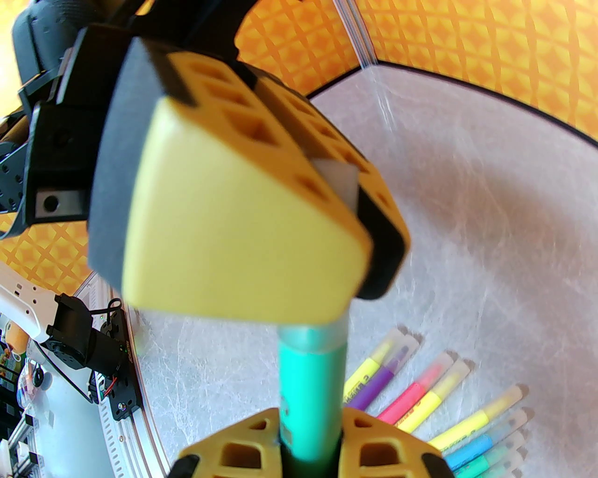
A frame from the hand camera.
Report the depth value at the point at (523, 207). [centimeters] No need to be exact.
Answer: 28 cm
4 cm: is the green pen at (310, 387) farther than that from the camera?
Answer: yep
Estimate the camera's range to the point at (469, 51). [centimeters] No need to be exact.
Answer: 40 cm
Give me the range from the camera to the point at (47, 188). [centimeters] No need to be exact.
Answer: 7 cm
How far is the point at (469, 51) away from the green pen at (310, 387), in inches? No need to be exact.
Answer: 24 in
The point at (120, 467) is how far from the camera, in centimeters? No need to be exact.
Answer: 30 cm
